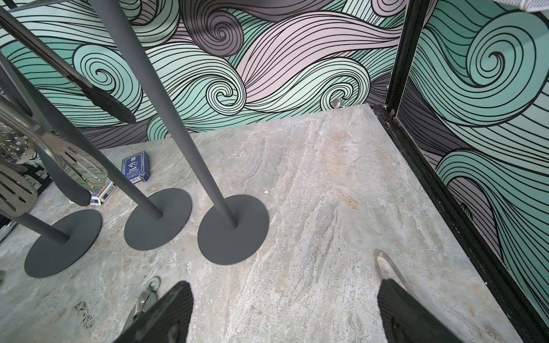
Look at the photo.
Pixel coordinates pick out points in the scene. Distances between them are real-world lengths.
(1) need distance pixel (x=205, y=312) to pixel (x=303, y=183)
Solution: 28.4 cm
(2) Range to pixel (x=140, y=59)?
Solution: It's about 20.1 cm away.
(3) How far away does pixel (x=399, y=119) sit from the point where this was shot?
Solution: Looks like 56.6 cm.
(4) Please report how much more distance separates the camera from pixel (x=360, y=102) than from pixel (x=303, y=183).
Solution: Estimated 16.5 cm.
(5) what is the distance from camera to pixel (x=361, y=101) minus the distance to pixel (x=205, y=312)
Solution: Close to 30.2 cm.
